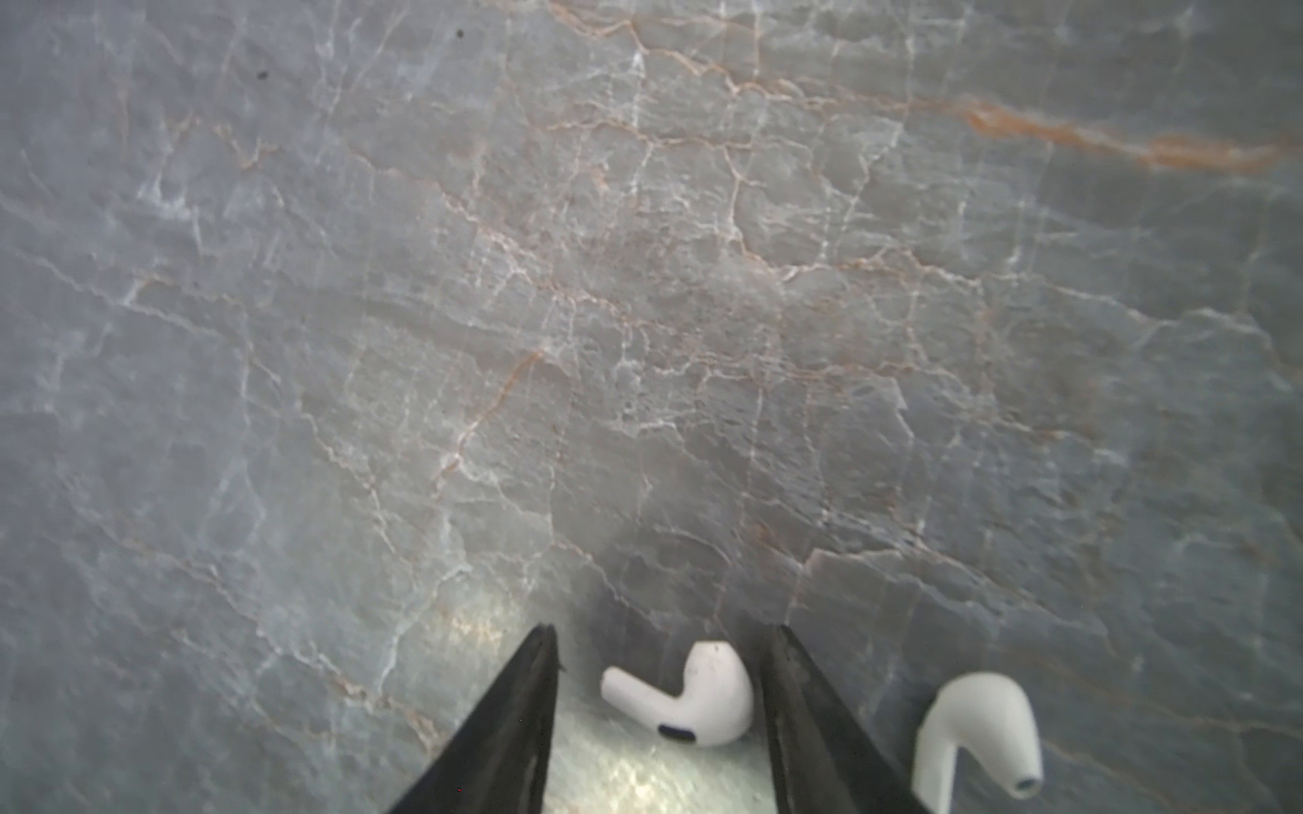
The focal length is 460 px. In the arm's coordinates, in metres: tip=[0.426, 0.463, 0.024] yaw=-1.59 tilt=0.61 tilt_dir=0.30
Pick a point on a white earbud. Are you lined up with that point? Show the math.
White earbud: pixel (708, 716)
Spot straight below the gripper: (662, 635)
Error right in the image ≈ 0.010 m
Error up in the image ≈ -0.012 m
Image right, in the arm's axes = (cos(yaw), sin(yaw)) = (cos(-1.59), sin(-1.59)) = (-0.019, -1.000)
Image up, in the arm's axes = (-sin(yaw), cos(yaw)) = (1.000, -0.019)
Move = error right · image right + error up · image up = 0.010 · (-0.019, -1.000) + (-0.012) · (1.000, -0.019) = (-0.012, -0.010) m
Goal = tip + move = (0.426, 0.463) + (-0.012, -0.010) = (0.414, 0.453) m
Length of the move = √((-0.012)² + (-0.010)²) = 0.016 m
Lined up (within 0.02 m)? 0.016 < 0.02, so yes
